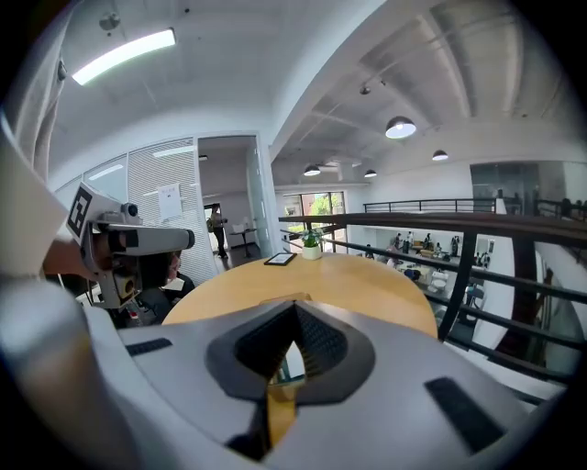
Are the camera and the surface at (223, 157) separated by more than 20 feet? no
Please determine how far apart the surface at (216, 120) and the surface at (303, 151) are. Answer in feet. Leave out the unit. 8.5
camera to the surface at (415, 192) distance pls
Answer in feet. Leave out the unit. 10.1
